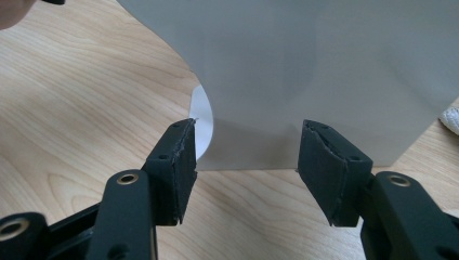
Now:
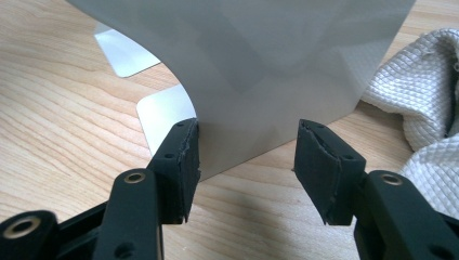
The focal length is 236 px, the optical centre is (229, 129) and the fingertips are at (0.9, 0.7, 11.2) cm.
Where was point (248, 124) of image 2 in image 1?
[384, 158]
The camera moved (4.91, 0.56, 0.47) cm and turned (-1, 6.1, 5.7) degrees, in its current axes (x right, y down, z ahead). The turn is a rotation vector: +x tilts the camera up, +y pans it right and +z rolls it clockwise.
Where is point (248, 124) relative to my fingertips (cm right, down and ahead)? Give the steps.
Match in image 1: (384, 158)
Lens distortion: small
Corrected for the turn = (384, 158) rotated by (1, -6.1, -5.7) degrees = (352, 139)
Disparity in x = 352 − 248 = 104 px
Pixels from centre = 352 − 229 = 123 px
Depth = (focal length × move right − pixels from centre × move ahead) / disparity = (236 × 4.91 − 123 × 0.47) / 104 = (1158.76 − 57.81) / 104 = 1100.95 / 104 = 10.6 cm
Right of the camera = (x − centre x) × depth / focal length = (248 − 229) × 10.6 / 236 = 0.9 cm
Down from the camera = (y − centre y) × depth / focal length = (124 − 129) × 10.6 / 236 = -0.2 cm
From the fingertips = (right, down, depth) − fingertips = (0.9, -0.2, 10.6) − (0.9, 0.7, 11.2) = (0.0, -0.9, -0.6) cm
Between the fingers? maybe
